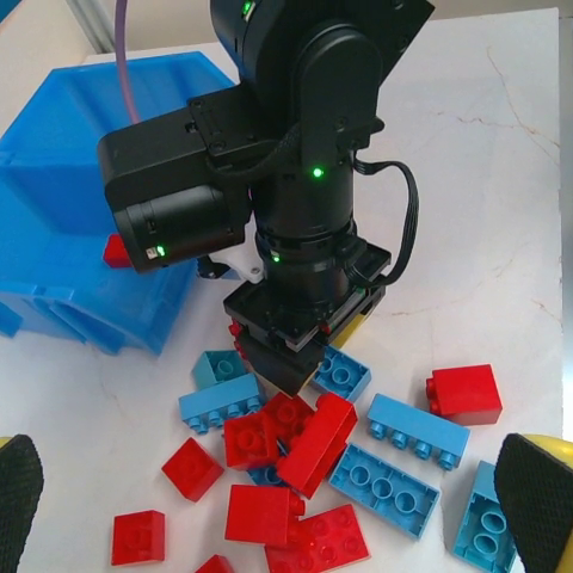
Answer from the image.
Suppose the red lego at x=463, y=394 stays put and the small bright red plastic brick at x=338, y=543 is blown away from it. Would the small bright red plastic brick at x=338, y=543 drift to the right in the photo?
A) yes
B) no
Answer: B
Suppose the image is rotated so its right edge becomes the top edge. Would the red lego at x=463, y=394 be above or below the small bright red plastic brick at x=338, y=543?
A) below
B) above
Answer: B
